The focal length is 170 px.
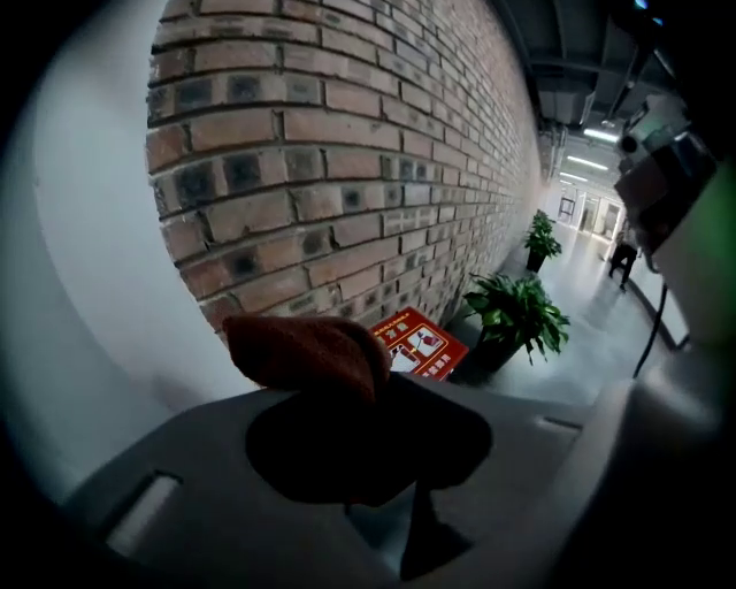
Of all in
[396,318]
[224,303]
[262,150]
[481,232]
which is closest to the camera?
[262,150]

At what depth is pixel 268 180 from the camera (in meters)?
0.195

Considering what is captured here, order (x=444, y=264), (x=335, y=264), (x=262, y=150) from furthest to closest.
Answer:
1. (x=444, y=264)
2. (x=335, y=264)
3. (x=262, y=150)

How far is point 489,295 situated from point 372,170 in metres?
0.753

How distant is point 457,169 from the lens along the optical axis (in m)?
0.465

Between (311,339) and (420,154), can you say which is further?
(420,154)

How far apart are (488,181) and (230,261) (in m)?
1.045

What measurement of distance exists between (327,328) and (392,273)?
0.381 metres

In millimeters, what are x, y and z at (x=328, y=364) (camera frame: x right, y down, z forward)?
(-18, 35, 76)

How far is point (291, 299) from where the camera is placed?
29.5 centimetres

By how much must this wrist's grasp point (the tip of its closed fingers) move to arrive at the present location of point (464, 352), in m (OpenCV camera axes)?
(0.212, 0.090, 0.240)

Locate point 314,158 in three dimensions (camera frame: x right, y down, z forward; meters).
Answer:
(-0.079, -0.199, 0.219)

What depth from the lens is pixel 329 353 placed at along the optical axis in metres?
0.079

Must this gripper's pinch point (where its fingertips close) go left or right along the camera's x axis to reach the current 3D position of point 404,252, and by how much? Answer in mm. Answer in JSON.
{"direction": "right", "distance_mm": 91}

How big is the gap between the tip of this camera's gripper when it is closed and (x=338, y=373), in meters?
0.043

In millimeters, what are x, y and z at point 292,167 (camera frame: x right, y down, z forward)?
(-106, -175, 207)

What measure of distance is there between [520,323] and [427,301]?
0.437 metres

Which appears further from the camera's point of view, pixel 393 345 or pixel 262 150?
pixel 393 345

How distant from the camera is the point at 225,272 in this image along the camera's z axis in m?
0.206

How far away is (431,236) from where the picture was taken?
510 mm

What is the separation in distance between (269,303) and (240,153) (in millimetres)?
226

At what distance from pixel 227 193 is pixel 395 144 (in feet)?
1.050

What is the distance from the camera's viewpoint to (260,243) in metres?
0.224

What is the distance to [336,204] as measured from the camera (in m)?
0.276

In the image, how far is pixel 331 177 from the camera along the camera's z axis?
0.250 meters

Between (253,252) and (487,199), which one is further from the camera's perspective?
(487,199)

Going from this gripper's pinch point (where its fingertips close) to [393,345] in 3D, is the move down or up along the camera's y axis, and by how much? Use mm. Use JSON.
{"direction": "down", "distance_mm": 73}
